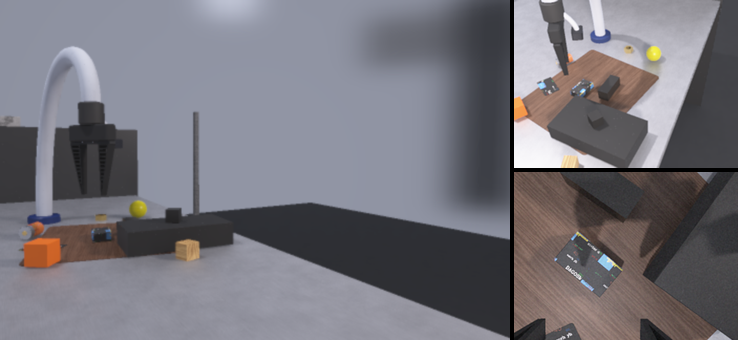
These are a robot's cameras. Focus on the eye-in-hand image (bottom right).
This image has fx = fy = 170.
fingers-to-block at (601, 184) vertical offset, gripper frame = Up: 121 millimeters
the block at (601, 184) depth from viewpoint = 186 millimeters
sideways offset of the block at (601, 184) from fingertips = Right: 2 millimeters
